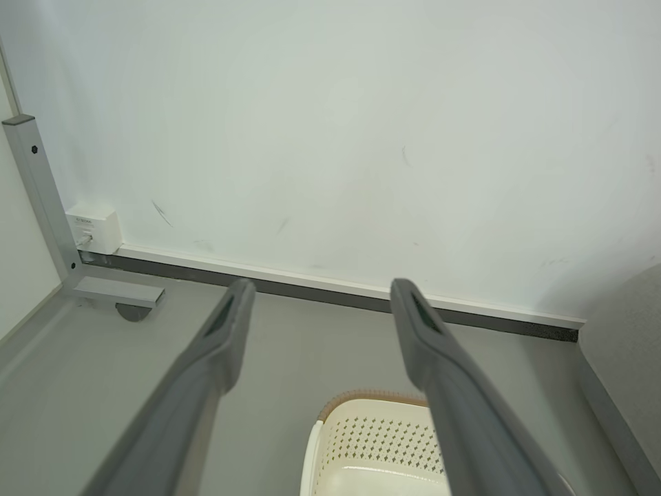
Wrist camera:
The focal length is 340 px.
In this picture, how far from the camera is the spot at pixel (70, 80)?
Answer:
Estimated at 57 centimeters.
Which is further into the scene, the spot at pixel (261, 41) or the spot at pixel (549, 363)?
Answer:
the spot at pixel (549, 363)
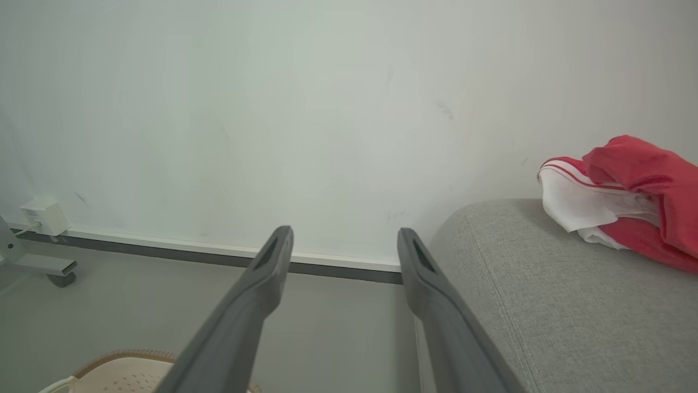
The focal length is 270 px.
In this picture, how far from the camera is the spot at pixel (603, 23)?
Answer:
Estimated at 36 centimeters.
Which is further into the scene, the spot at pixel (54, 162) or the spot at pixel (233, 108)?
Answer:
the spot at pixel (54, 162)
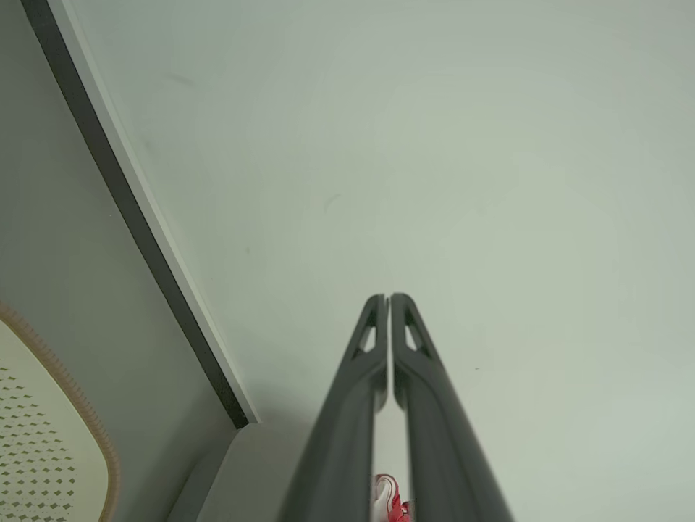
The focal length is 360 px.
In this picture, how far from the camera is the spot at pixel (104, 121)?
Answer:
Estimated at 55 centimeters.
Which is further into the scene, the spot at pixel (449, 209) or the spot at pixel (588, 391)?
Answer:
the spot at pixel (588, 391)
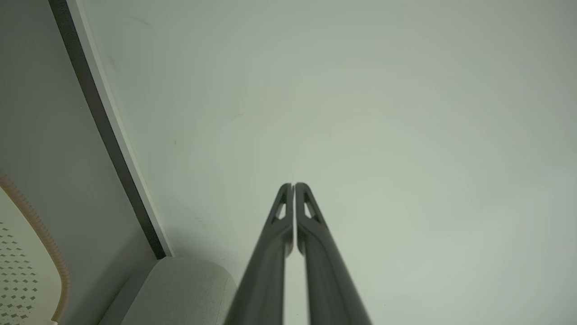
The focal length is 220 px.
In this picture, how far from the camera is the spot at pixel (532, 188)?
Answer:
Estimated at 54 centimeters.
